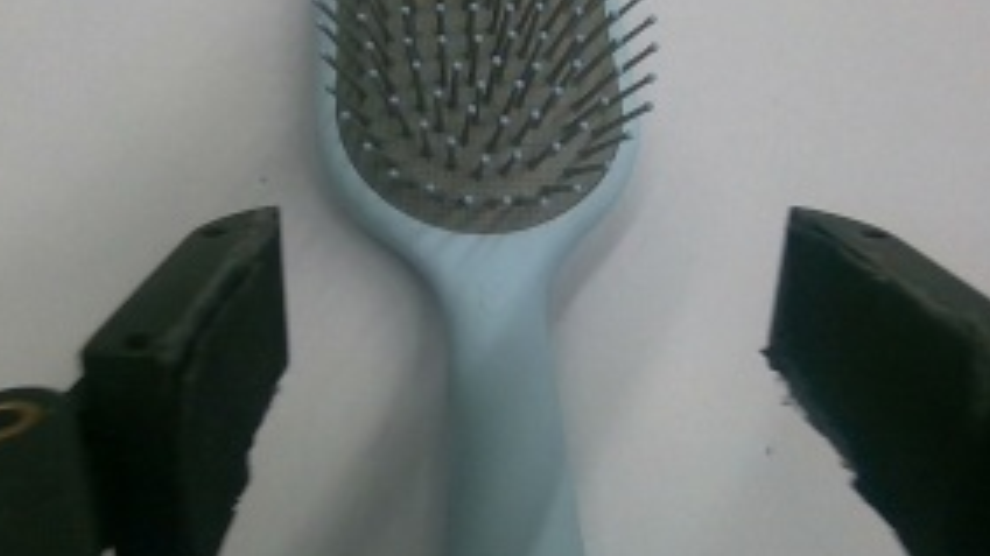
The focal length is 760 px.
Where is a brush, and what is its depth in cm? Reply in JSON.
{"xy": [484, 82], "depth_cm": 16.3}
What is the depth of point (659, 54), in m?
0.195
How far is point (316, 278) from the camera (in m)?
0.170
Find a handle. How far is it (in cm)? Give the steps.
Location: (512, 554)
Edge pixels: (452, 457), (564, 450)
Apparent size = sqrt((564 - 452)^2 + (457 - 450)^2) = 112 px
Actual size: about 2.2 cm
Distance from the camera = focal length * actual size / apparent size = 760 * 2.2 / 112 = 14.9 cm
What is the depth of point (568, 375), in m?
0.166
